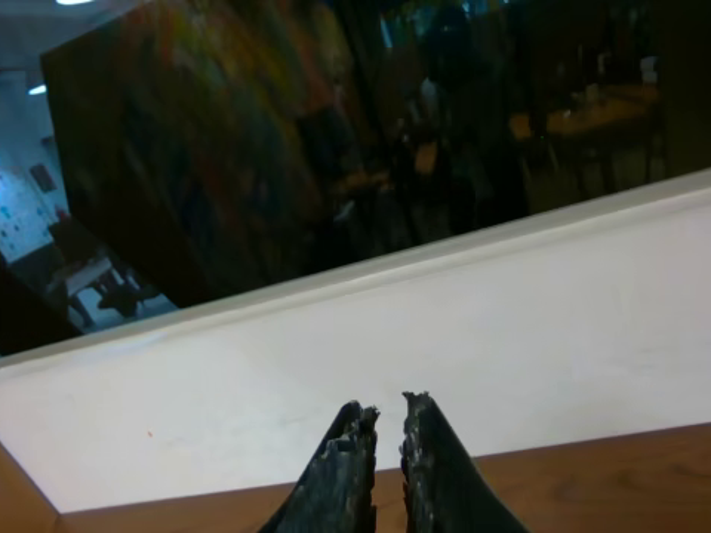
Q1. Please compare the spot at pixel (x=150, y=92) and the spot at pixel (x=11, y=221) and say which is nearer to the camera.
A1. The spot at pixel (x=150, y=92)

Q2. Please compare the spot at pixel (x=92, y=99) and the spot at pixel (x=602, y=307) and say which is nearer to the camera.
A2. The spot at pixel (x=602, y=307)

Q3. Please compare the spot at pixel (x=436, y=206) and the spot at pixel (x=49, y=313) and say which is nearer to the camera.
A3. The spot at pixel (x=436, y=206)

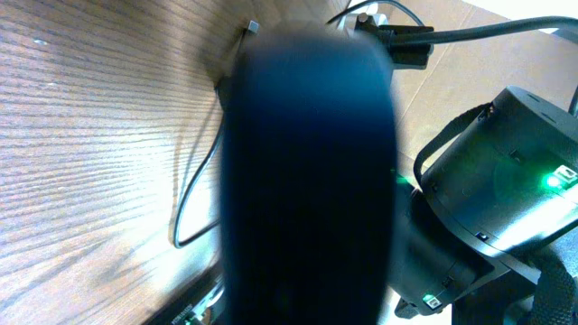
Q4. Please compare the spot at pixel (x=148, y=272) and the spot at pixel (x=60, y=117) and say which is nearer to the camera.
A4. The spot at pixel (x=60, y=117)

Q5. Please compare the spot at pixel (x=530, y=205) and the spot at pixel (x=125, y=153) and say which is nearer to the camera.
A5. The spot at pixel (x=530, y=205)

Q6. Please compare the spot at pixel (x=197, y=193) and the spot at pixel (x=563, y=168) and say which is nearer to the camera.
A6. The spot at pixel (x=563, y=168)

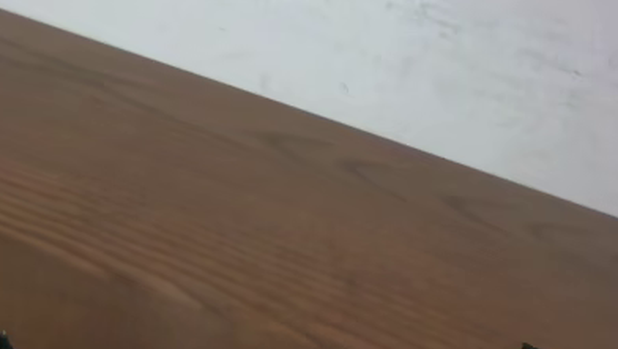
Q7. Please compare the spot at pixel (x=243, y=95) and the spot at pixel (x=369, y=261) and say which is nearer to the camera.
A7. The spot at pixel (x=369, y=261)

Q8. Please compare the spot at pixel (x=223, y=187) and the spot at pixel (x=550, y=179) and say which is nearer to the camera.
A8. The spot at pixel (x=223, y=187)

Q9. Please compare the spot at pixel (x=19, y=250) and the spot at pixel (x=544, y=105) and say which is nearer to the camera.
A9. The spot at pixel (x=19, y=250)

